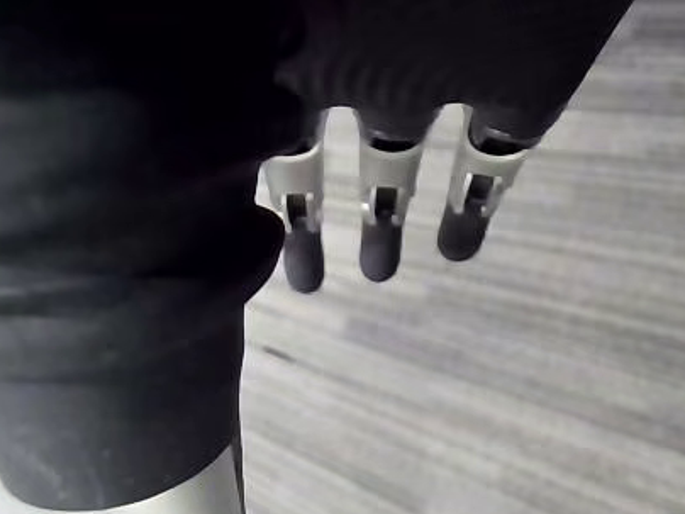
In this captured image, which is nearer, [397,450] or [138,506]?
[138,506]

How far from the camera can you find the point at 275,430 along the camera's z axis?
0.745m

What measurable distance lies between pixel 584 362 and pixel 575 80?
52.2cm

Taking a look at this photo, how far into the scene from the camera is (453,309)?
63.8 centimetres

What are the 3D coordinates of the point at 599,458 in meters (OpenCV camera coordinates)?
(0.274, 0.213, 0.506)

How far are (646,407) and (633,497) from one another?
94 mm

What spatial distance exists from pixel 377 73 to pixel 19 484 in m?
0.072

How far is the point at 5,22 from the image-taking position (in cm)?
4.4

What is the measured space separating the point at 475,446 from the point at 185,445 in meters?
0.579

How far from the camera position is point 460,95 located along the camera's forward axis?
0.084m

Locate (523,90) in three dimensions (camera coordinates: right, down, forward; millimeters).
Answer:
(29, -27, 85)

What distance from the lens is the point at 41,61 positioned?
0.142ft

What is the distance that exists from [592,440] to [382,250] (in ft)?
1.509

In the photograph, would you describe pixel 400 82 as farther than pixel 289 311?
No

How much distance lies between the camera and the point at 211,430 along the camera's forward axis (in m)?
0.068

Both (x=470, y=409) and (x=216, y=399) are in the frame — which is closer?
(x=216, y=399)

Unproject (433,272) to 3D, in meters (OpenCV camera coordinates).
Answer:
(0.119, 0.019, 0.667)

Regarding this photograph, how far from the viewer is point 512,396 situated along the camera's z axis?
0.568 metres

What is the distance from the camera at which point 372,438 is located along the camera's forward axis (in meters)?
0.657

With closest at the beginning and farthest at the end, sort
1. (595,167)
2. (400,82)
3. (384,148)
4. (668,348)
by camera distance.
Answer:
(400,82)
(384,148)
(668,348)
(595,167)

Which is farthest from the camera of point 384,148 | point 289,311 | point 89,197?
point 289,311

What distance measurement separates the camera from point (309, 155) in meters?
0.140

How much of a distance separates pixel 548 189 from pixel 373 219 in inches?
19.53
